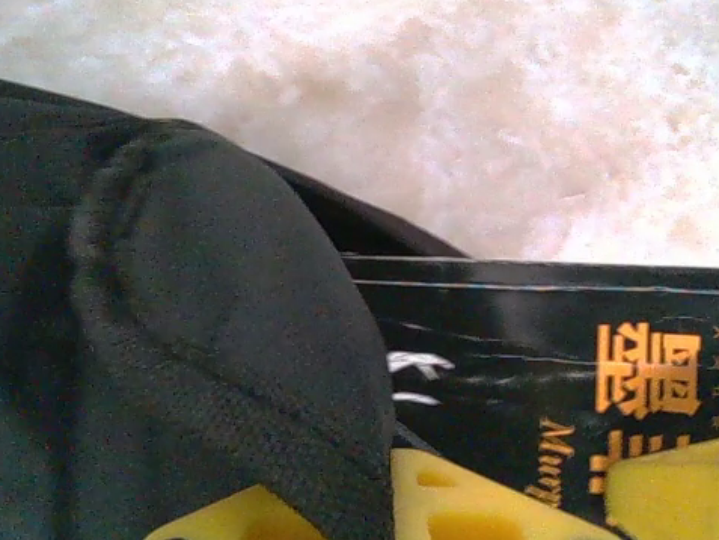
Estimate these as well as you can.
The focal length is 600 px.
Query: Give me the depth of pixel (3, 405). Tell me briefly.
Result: Pixel (3, 405) lies at roughly 26.1 cm from the camera.
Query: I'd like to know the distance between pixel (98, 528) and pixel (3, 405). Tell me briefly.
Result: The 3D distance between pixel (98, 528) and pixel (3, 405) comes to 7.0 cm.
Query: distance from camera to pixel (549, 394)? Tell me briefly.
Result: Pixel (549, 394) appears at a camera distance of 17.1 cm.
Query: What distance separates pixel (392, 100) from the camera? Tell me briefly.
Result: The picture puts pixel (392, 100) at a depth of 42.4 cm.
